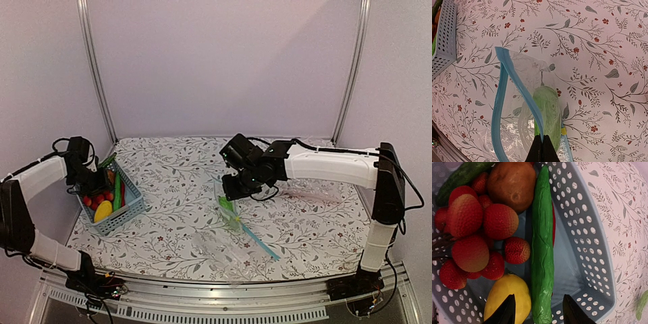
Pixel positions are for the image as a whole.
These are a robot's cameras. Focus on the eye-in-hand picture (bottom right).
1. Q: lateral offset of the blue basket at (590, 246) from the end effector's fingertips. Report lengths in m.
The sideways correction needed to align the end effector with the blue basket at (590, 246) is 0.071 m to the right.
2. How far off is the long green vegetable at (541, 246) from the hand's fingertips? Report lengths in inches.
The long green vegetable at (541, 246) is located 2.5 in from the end effector's fingertips.
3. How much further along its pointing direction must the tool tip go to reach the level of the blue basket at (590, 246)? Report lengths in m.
The fingertips would draw level with the blue basket at (590, 246) after a forward move of 0.068 m.
